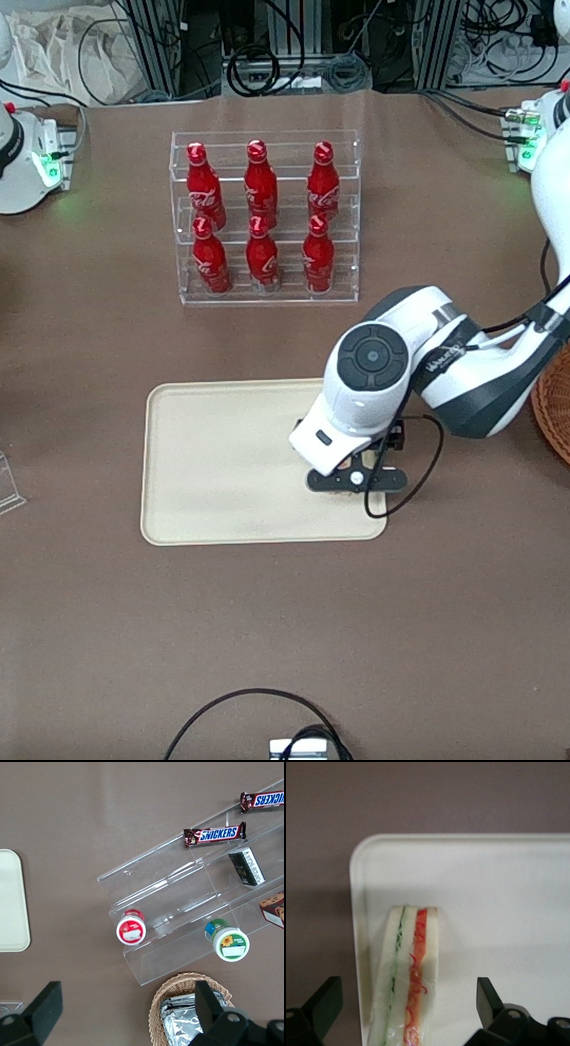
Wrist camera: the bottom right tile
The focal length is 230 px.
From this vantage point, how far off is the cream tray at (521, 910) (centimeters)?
Around 25.0 centimeters.
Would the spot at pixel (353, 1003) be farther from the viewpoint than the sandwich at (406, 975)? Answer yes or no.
Yes.
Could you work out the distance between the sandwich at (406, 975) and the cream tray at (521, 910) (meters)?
Around 0.145 meters.
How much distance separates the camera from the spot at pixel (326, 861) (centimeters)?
Around 23.8 centimeters.
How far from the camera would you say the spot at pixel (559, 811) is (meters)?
Around 0.236 meters.
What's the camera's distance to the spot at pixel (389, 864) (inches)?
Around 9.4 inches.
